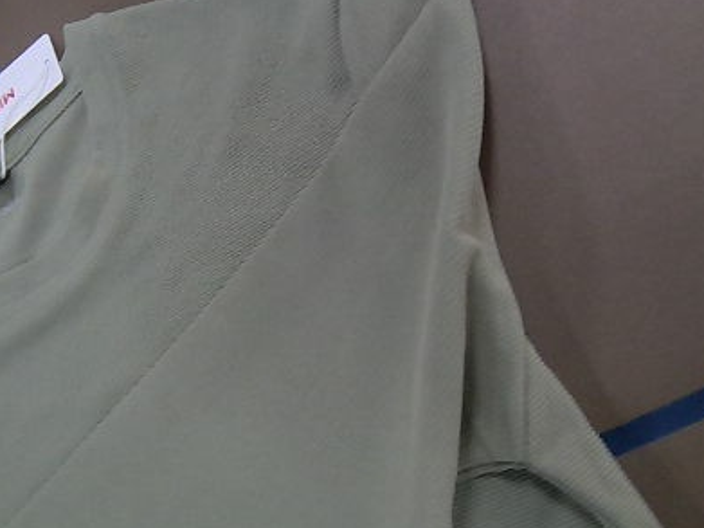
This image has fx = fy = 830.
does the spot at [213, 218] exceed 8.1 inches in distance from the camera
Yes.
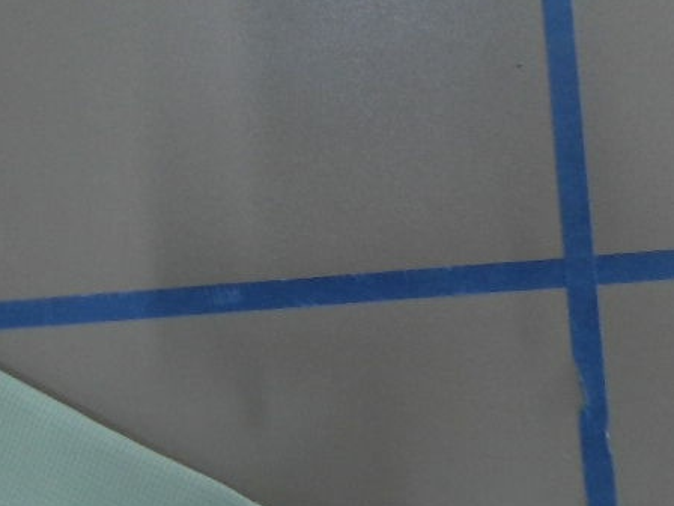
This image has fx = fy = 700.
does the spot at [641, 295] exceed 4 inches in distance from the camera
Yes.
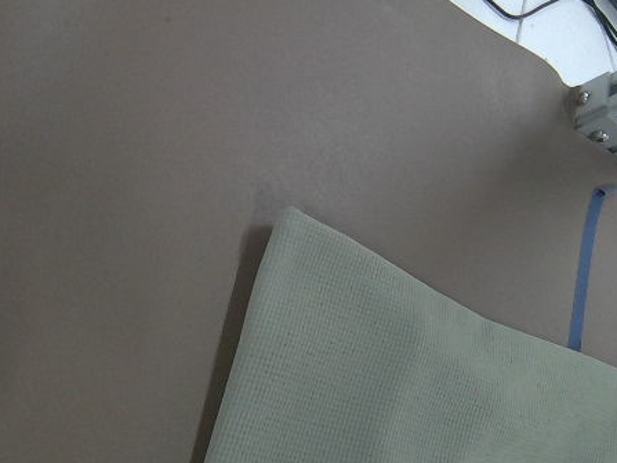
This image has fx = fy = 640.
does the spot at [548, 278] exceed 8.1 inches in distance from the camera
Yes.
